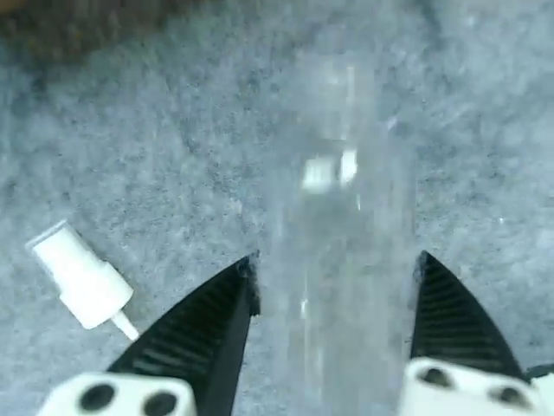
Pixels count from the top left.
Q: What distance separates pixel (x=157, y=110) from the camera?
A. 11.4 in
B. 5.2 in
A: B. 5.2 in
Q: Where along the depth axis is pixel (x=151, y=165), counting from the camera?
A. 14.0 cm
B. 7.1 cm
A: A. 14.0 cm
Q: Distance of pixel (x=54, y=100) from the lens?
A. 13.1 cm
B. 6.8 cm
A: A. 13.1 cm
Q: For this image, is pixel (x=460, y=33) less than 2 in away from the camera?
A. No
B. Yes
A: A. No
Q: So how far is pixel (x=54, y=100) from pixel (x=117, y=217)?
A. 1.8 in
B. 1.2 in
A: A. 1.8 in
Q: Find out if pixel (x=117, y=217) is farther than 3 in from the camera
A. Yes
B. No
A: A. Yes
